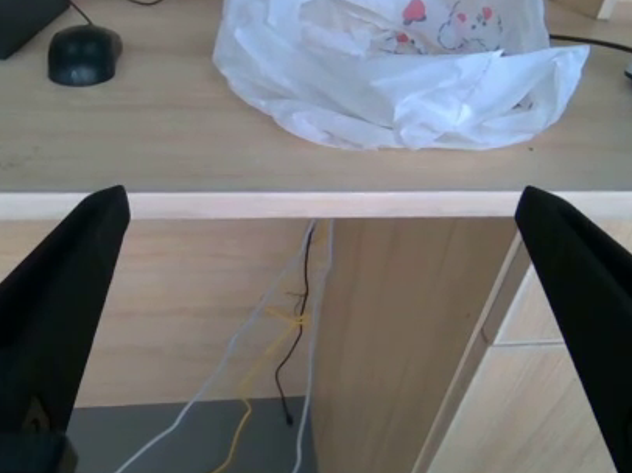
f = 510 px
Of the mouse and the open white shopping bag, nearest the camera position is the mouse.
Edge to edge, the mouse spans 0.053 m.
